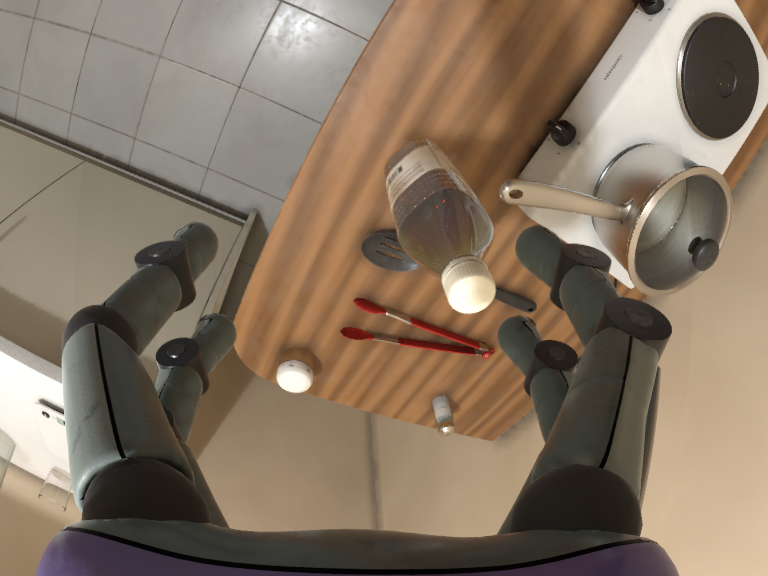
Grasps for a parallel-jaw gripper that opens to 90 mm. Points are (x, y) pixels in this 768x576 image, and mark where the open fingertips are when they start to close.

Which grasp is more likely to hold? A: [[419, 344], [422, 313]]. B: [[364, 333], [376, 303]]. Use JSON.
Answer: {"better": "A", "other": "off_balance"}

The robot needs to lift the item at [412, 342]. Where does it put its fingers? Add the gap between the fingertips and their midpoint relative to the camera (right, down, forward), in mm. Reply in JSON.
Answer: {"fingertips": [[408, 348], [433, 313]], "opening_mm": 87, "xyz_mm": [62, 73, 662]}

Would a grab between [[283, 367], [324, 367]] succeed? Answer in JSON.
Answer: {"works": false, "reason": "finger_hits_object"}

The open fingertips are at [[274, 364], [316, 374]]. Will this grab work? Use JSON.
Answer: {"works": true}

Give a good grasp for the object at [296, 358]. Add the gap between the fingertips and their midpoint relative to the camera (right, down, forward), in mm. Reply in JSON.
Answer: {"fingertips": [[272, 365], [318, 372]], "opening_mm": 82, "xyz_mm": [-153, 141, 660]}

